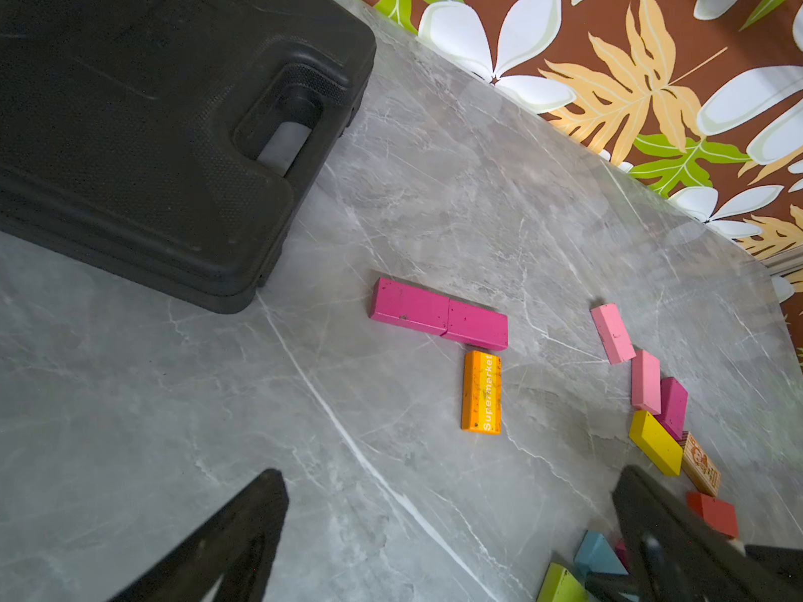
Q: Report the black case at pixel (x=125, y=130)'s offset above or below the gripper's aim line in the end effector's frame. Report lengths in inches.
A: In the eye-in-hand camera, the up/down gap between the gripper's aim and the black case is 3.2 inches up.
Q: How far am I from the plain wood block at pixel (x=702, y=465), measured at the fingertips in inches?
A: Distance from the fingertips to the plain wood block at pixel (x=702, y=465): 15.9 inches.
Q: What's the approach-axis offset to the black case from the fingertips in inches?
A: The along-axis distance from the fingertips to the black case works out to 4.5 inches.
Q: sideways move needed to align with the black case in inches?
A: Measured left/right from the fingertips, the black case sits 6.1 inches to the left.
Q: how far is the orange block at pixel (x=482, y=392) off the gripper centerline, left or right in inches?
A: The left-right offset of the orange block at pixel (x=482, y=392) with respect to the end effector is 1.0 inches to the right.
Q: how much further does the gripper need to advance to be level with the orange block at pixel (x=482, y=392)
Report lengths in inches.
A: The orange block at pixel (x=482, y=392) lies ahead of the gripper tips, along the gripper axis, by 5.6 inches.
Q: What's the horizontal offset of the yellow block at pixel (x=655, y=442) from the tool tip in this view in inches?
A: The side offset from the fingertips to the yellow block at pixel (x=655, y=442) works out to 8.2 inches to the right.
